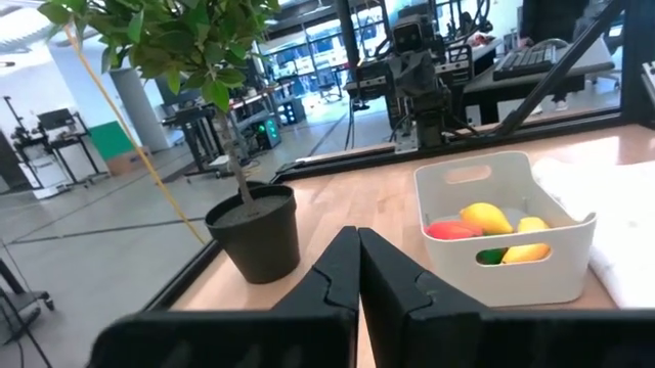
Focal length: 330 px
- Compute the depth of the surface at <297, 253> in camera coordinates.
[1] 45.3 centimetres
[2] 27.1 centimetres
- 1
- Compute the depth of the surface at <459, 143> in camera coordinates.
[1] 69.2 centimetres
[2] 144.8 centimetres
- 1
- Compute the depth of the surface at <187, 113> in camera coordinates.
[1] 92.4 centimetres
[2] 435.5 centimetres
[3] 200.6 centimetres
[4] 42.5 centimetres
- 2
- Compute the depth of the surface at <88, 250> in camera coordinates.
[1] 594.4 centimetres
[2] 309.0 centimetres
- 2
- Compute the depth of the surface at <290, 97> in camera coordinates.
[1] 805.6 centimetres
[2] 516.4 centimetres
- 2
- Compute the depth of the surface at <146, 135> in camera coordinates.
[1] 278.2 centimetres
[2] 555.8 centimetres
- 2
